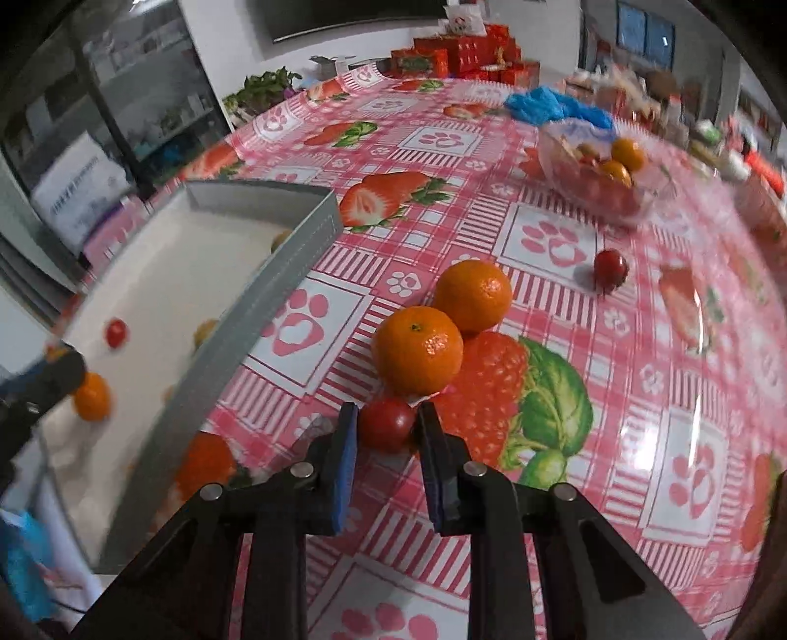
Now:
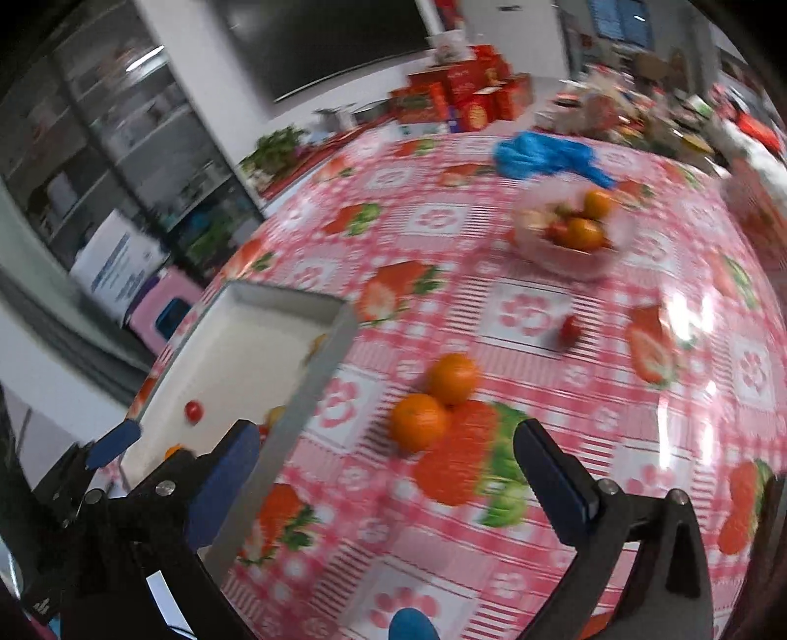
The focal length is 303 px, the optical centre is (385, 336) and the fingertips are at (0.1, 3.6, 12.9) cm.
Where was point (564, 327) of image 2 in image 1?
[598, 265]
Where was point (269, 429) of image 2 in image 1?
[198, 347]
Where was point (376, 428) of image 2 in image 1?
[352, 360]
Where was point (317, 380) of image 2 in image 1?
[274, 286]
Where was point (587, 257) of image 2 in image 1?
[624, 193]
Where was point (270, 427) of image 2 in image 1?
[199, 345]
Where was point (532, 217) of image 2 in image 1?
[561, 144]
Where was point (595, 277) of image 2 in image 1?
[626, 224]
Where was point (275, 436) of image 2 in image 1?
[205, 358]
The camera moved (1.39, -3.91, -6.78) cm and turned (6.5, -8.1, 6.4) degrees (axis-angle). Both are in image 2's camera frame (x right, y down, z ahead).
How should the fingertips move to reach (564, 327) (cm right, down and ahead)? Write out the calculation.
Match in image 1: (598, 265)
Lens distortion: too large to triangulate
Depth by eye ≈ 19.7 cm
Right of the camera ≈ 13.3 cm
Down from the camera ≈ -0.7 cm
From the fingertips = (right, down, depth) - fingertips = (13.3, -0.7, 19.7) - (0.1, 3.6, 12.9) = (13.2, -4.3, 6.8) cm
Between the fingers? no
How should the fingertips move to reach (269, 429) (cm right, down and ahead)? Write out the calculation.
Match in image 1: (198, 347)
Lens distortion: too large to triangulate
Depth by eye ≈ 22.0 cm
Right of the camera ≈ -9.2 cm
Down from the camera ≈ 7.3 cm
From the fingertips = (right, down, depth) - fingertips = (-9.2, 7.3, 22.0) - (0.1, 3.6, 12.9) = (-9.3, 3.7, 9.1) cm
Between the fingers? no
